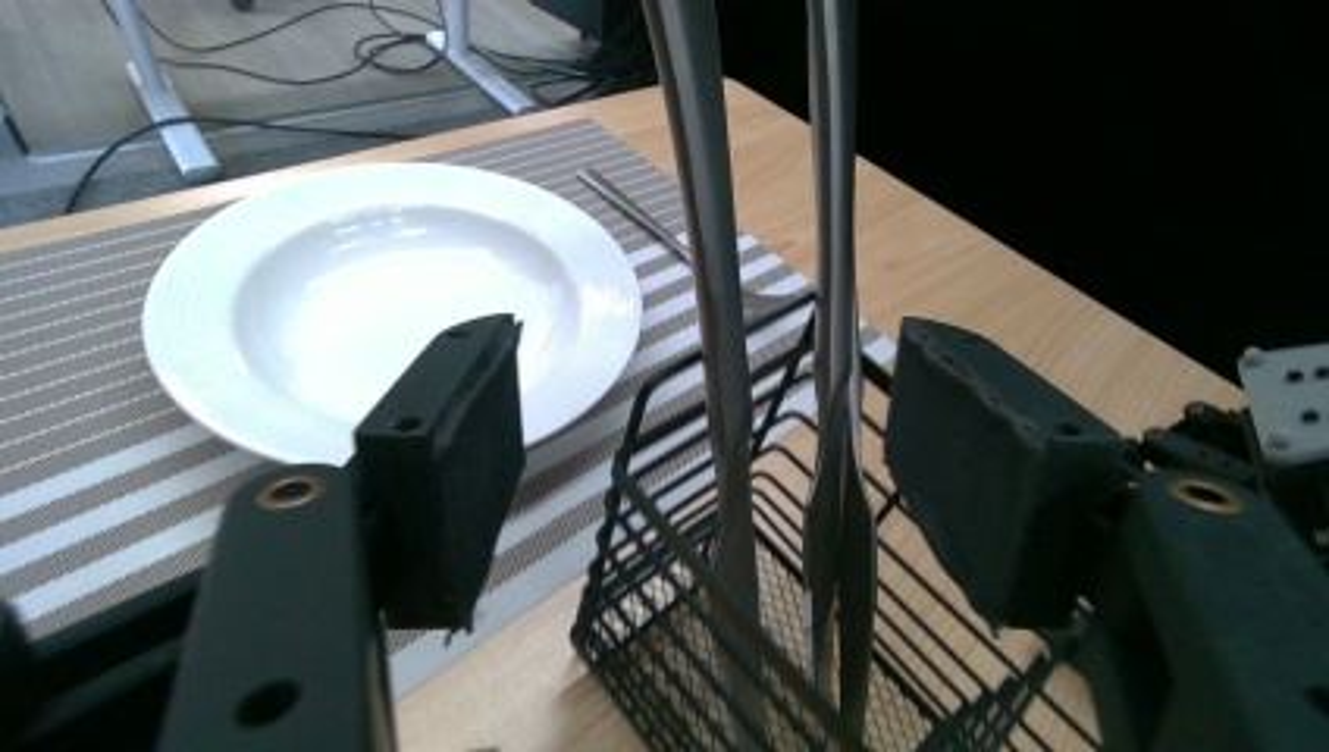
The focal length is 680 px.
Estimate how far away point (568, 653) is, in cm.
24.5
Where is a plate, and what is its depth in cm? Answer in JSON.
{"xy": [305, 289], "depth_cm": 33.0}
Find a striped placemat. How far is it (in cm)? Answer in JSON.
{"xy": [123, 477], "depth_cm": 26.1}
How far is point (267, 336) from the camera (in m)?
0.300
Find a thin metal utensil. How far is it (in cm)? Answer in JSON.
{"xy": [634, 211], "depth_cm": 44.5}
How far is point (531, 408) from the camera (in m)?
0.281
